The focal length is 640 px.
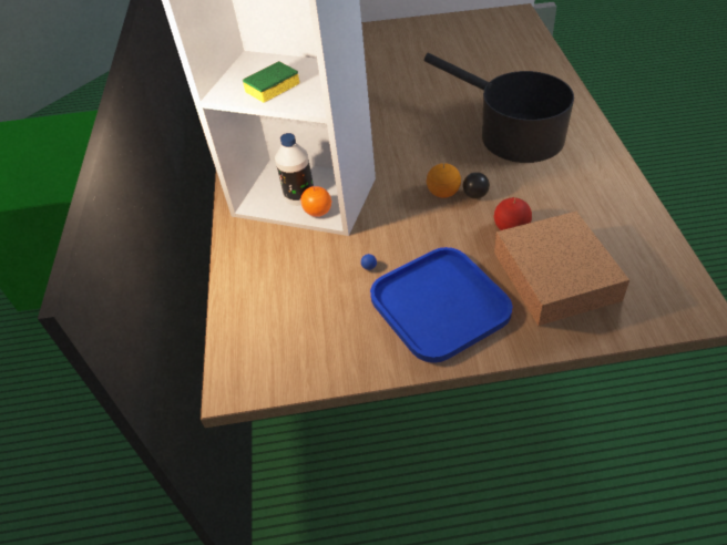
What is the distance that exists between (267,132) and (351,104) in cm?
30.5

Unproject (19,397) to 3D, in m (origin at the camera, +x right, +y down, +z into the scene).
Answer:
(-1.124, 0.408, 2.175)

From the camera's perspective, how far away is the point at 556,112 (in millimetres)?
1495

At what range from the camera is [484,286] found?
3.906ft

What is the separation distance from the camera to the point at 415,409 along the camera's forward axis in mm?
2007

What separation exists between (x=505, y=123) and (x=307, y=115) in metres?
0.48

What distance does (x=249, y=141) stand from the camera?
54.47 inches

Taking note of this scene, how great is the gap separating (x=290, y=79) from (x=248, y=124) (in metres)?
0.23

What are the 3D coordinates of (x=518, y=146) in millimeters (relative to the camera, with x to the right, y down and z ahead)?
(342, -278, 1402)

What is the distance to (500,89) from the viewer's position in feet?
4.90

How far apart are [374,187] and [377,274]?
25.8cm

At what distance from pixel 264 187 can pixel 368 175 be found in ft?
0.77

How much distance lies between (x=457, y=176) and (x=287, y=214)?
364 millimetres

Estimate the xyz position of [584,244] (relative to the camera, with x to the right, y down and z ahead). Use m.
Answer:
(0.409, -0.052, 1.166)

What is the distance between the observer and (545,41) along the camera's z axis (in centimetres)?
178.6

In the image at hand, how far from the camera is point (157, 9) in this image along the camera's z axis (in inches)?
62.84

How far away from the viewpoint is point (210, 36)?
3.841ft

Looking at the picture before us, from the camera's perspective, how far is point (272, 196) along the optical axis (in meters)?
1.40
